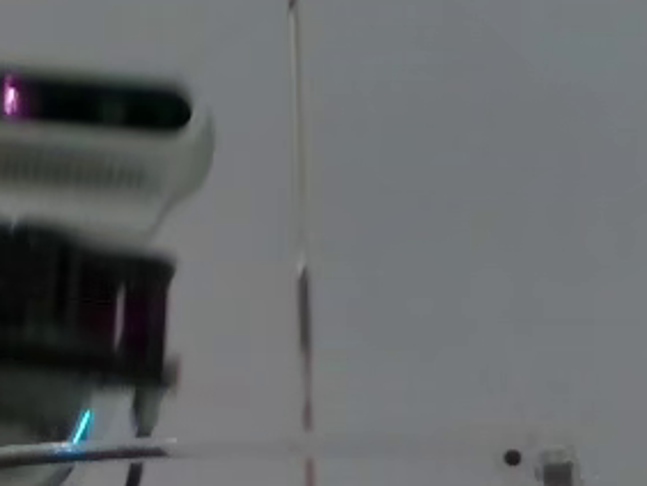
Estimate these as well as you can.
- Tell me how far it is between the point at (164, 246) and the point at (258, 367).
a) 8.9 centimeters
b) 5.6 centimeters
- a)
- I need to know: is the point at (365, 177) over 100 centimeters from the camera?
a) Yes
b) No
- b)
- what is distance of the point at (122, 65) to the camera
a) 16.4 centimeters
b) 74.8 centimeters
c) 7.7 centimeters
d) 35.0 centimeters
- b)
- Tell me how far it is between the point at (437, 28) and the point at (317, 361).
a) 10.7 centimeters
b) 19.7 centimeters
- b)
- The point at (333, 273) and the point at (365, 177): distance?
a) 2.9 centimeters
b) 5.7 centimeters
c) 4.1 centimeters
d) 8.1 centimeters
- b)
